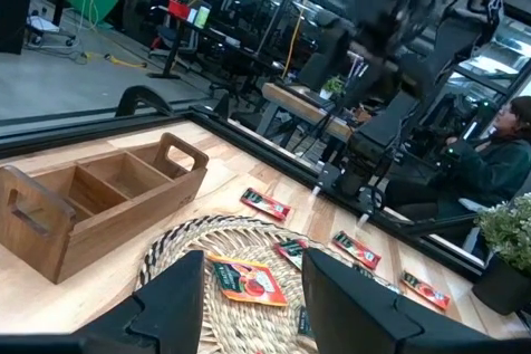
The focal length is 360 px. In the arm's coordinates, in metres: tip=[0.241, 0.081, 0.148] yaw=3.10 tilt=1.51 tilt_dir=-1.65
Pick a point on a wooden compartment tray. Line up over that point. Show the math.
Wooden compartment tray: at (68, 212)
Spot straight below the gripper: below the picture
Offset right in the picture ≈ -0.089 m
Offset up in the picture ≈ 0.138 m
Picture right, in the arm's axes = (cos(yaw), sin(yaw)) = (cos(3.10), sin(3.10)) = (-0.999, 0.042)
Picture up, in the arm's axes = (-sin(yaw), cos(yaw)) = (-0.042, -0.999)
Move = offset right × picture right + offset up × picture up = -0.089 × (-0.999, 0.042) + 0.138 × (-0.042, -0.999) = (0.083, -0.142) m
Goal = tip + move = (0.241, 0.081) + (0.083, -0.142) = (0.324, -0.061) m
Distance to move = √(0.083² + (-0.142)²) = 0.164 m
Lined up before the move (within 0.02 m)? 0.164 ≥ 0.02, so no
